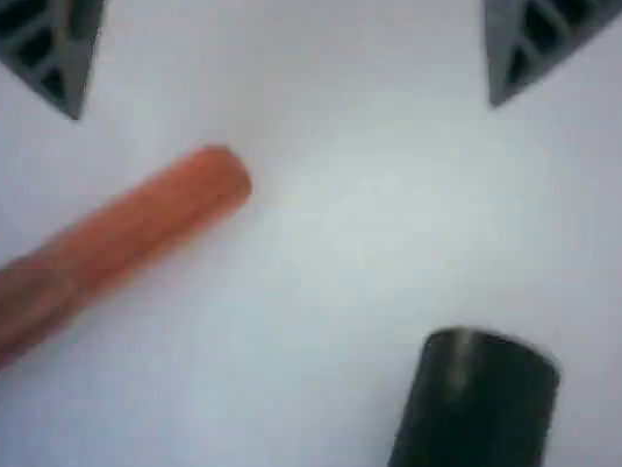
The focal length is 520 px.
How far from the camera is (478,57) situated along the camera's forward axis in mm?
152

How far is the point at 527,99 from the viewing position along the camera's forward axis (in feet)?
0.500

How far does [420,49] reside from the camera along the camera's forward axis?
0.156m

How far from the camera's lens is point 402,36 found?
156mm

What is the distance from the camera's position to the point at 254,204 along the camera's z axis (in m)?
0.185

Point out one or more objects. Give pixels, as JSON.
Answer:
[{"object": "copper bolt", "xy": [105, 245]}, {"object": "loose black sleeve", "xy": [470, 419]}]
